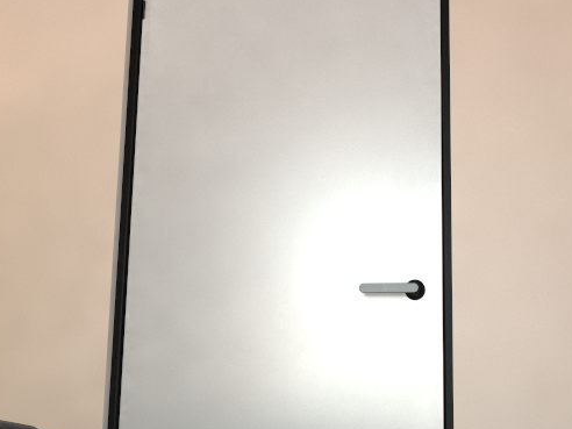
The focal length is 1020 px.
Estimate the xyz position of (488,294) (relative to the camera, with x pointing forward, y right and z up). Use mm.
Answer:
(2866, 575, -228)

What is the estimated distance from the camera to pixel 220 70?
320 centimetres

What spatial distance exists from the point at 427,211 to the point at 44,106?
122 cm

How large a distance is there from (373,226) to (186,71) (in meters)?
0.77

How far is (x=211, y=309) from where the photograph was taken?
3.07 m

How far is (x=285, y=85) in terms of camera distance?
10.4 feet

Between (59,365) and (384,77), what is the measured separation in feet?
4.19

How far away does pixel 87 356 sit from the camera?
10.0 ft

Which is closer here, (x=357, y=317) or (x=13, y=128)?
(x=357, y=317)

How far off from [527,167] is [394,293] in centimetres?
53

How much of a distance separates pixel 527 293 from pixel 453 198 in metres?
0.35

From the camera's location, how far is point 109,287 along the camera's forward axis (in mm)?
3080

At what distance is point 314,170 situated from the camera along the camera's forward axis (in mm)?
3088

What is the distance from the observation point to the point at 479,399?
2.82 m

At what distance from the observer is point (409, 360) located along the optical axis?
9.60 feet

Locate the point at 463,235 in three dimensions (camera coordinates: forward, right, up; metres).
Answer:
(2.91, 0.51, -0.06)

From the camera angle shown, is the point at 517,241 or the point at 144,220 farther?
the point at 144,220

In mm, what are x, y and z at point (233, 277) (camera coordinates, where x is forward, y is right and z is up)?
(3071, -153, -185)

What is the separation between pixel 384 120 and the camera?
3.08m

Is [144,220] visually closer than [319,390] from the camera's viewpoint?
No

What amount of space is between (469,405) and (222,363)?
2.38 feet
